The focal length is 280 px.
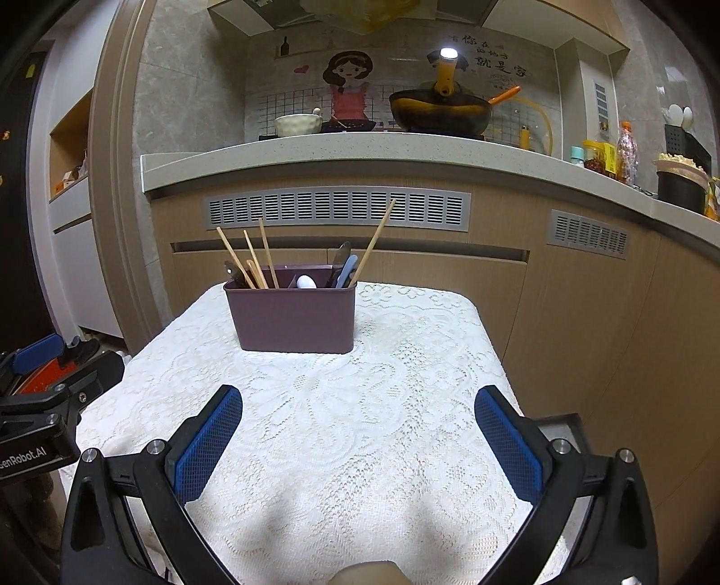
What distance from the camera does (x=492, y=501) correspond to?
0.186 meters

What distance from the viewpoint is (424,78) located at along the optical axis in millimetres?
790

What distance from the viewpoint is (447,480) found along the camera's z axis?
0.215 metres

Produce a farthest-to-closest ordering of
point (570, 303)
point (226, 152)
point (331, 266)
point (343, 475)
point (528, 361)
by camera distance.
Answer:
1. point (528, 361)
2. point (570, 303)
3. point (226, 152)
4. point (331, 266)
5. point (343, 475)

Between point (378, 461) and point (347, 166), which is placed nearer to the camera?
point (378, 461)

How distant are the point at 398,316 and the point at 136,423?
0.455 m

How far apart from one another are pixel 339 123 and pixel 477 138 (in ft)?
1.866

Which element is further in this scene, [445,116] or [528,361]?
[528,361]

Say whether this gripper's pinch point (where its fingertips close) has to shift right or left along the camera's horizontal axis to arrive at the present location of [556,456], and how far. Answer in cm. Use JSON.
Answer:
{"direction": "right", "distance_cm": 5.8}

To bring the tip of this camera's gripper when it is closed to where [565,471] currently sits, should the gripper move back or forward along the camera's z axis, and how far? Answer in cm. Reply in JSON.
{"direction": "back", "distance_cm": 7.8}

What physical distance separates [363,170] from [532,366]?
650 mm

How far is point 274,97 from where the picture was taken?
88.2cm

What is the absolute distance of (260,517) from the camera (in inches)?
7.01

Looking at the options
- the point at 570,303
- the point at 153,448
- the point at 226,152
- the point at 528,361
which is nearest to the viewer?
the point at 153,448

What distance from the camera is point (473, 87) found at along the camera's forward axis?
0.770 meters

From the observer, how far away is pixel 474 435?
260mm

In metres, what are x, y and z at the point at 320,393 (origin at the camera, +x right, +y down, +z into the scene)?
(-0.047, 0.109, 0.328)

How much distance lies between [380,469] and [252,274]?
32.8 centimetres

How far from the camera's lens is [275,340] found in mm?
389

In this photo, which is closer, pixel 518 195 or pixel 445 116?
pixel 518 195

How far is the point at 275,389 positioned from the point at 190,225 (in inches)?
19.98

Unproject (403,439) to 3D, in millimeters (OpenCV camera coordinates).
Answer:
(47, 140, 264)

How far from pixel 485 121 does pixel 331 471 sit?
82.5 centimetres

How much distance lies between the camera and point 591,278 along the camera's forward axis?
0.503m

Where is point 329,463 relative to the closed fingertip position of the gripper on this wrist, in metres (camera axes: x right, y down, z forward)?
(-0.029, 0.118, 0.110)

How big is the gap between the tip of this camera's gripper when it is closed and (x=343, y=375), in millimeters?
237

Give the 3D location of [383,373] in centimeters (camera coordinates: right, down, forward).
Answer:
(3.3, 9.0, 36.0)
